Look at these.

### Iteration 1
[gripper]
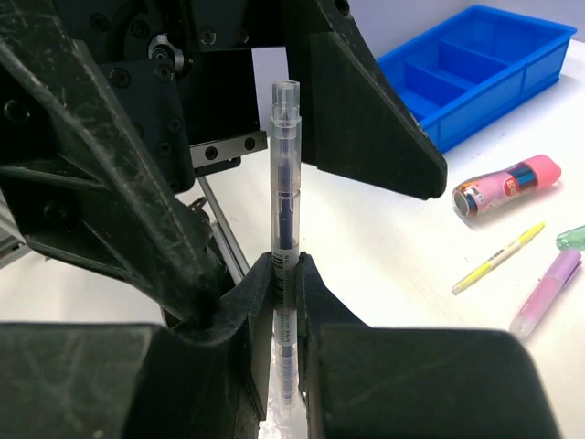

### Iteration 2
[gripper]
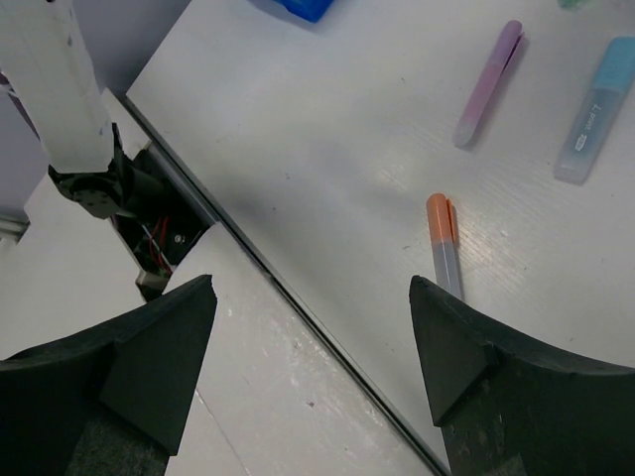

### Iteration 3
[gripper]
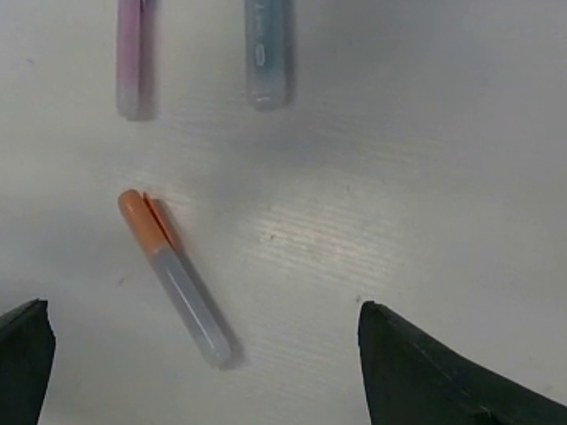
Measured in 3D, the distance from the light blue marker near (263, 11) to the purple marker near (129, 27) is 89 mm.
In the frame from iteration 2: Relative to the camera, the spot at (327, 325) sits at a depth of 374 mm.
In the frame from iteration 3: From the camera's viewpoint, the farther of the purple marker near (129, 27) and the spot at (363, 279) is the purple marker near (129, 27).
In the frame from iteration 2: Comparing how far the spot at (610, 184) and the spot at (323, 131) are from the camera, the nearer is the spot at (610, 184).
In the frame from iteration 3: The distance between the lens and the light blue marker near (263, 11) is 369 mm.
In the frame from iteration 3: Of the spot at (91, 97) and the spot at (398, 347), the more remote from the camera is the spot at (91, 97).
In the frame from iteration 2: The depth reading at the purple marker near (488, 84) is 341 mm.
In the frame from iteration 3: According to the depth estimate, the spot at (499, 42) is 343 mm from the camera.
